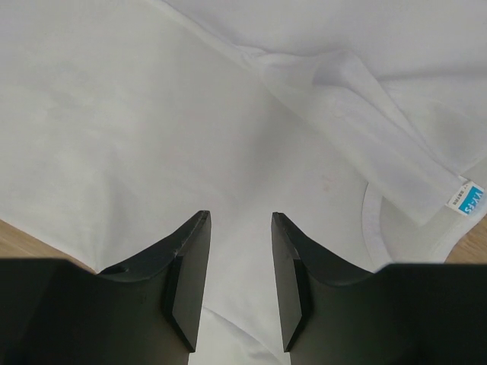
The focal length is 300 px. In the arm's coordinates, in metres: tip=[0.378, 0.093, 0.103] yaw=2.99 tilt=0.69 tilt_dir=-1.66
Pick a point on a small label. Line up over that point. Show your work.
Small label: at (464, 199)
Going straight down, the gripper lands at: (246, 184)
Error right in the image ≈ 0.170 m
Error up in the image ≈ -0.008 m
Image right, in the arm's axes = (cos(yaw), sin(yaw)) = (cos(2.99), sin(2.99)) = (-0.989, 0.151)
Image up, in the arm's axes = (-sin(yaw), cos(yaw)) = (-0.151, -0.989)
Move = error right * image right + error up * image up = 0.170 * (-0.989, 0.151) + (-0.008) * (-0.151, -0.989) = (-0.167, 0.034) m
New position = tip + move = (0.378, 0.093) + (-0.167, 0.034) = (0.211, 0.127) m
Distance to move = sqrt((-0.167)^2 + 0.034^2) = 0.170 m
Already lined up (within 0.02 m)? 0.170 >= 0.02, so no
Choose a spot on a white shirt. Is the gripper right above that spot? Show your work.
White shirt: at (152, 114)
Going straight down, the gripper lands at: (246, 184)
Error right in the image ≈ -0.073 m
Error up in the image ≈ 0.054 m
Image right, in the arm's axes = (cos(yaw), sin(yaw)) = (cos(2.99), sin(2.99)) = (-0.989, 0.151)
Image up, in the arm's axes = (-sin(yaw), cos(yaw)) = (-0.151, -0.989)
Move = error right * image right + error up * image up = -0.073 * (-0.989, 0.151) + 0.054 * (-0.151, -0.989) = (0.064, -0.064) m
New position = tip + move = (0.378, 0.093) + (0.064, -0.064) = (0.442, 0.029) m
Distance to move = sqrt(0.064^2 + (-0.064)^2) = 0.091 m
Lined up (within 0.02 m)? 0.091 >= 0.02, so no
